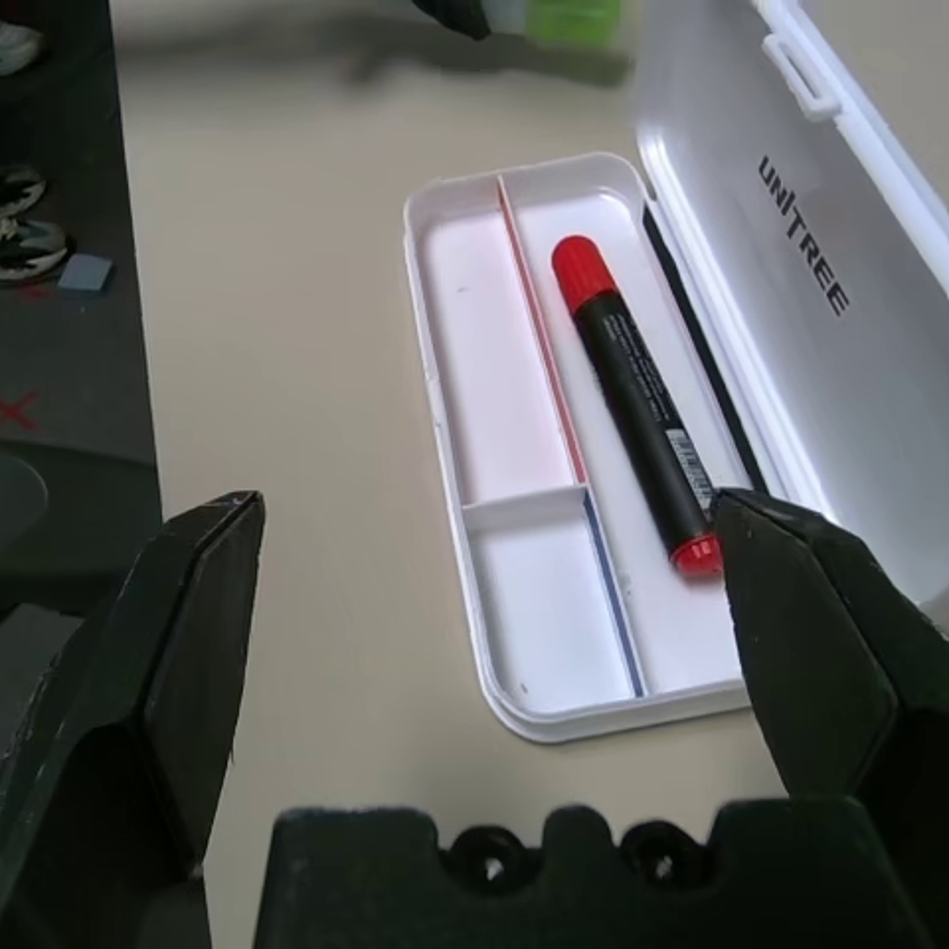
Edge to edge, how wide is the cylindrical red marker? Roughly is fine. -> 17 mm
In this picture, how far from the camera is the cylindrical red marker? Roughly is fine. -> 214 mm
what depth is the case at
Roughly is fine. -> 175 mm
